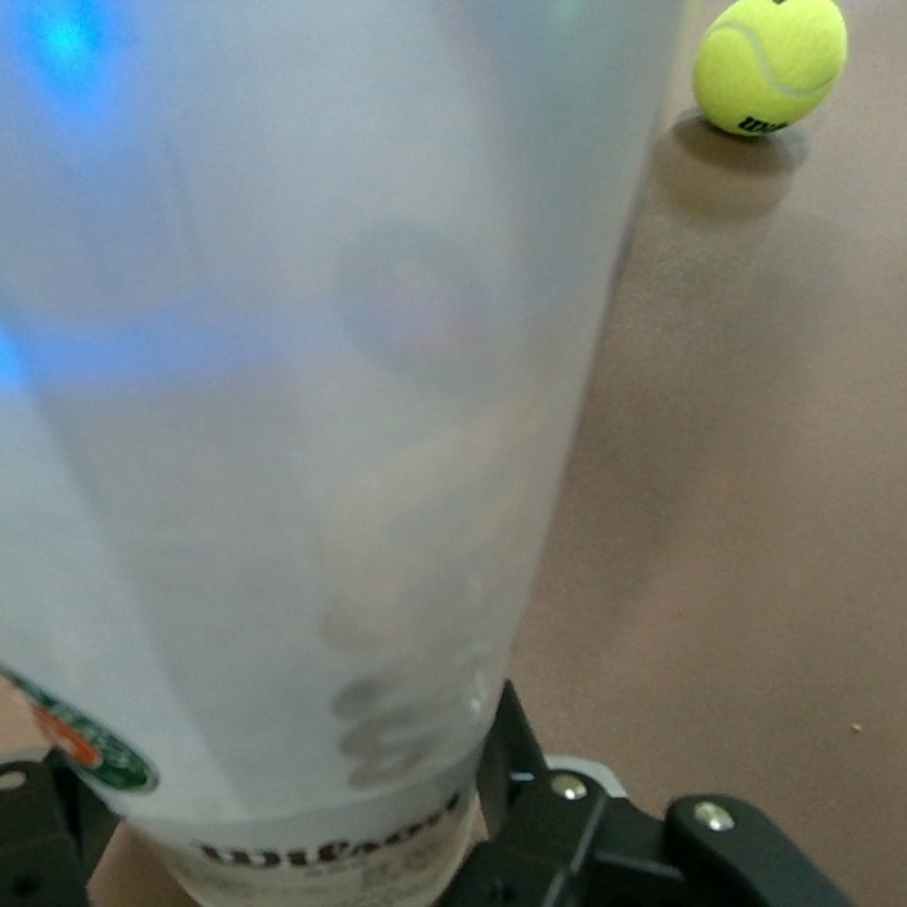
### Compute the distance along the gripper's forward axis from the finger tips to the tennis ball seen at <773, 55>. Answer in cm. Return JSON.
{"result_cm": 20.4}

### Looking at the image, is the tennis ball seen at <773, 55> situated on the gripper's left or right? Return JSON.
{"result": "right"}

